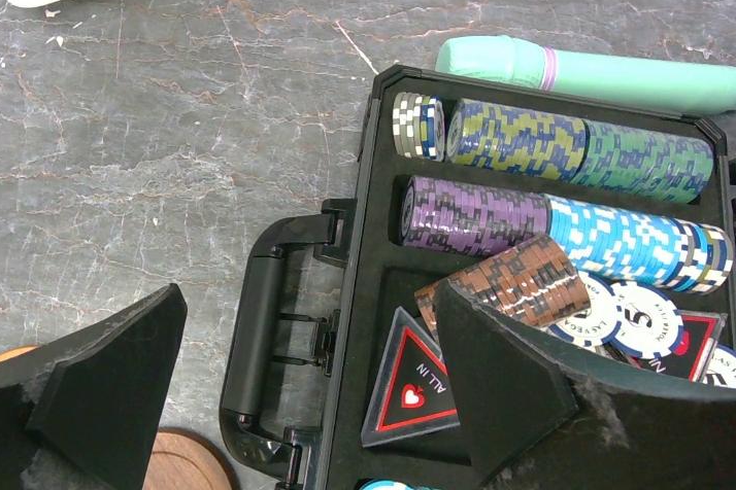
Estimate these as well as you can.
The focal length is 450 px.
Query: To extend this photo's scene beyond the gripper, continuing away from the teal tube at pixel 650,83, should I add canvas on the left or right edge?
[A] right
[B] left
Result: B
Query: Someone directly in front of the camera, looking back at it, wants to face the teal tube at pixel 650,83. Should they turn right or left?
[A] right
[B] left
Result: B
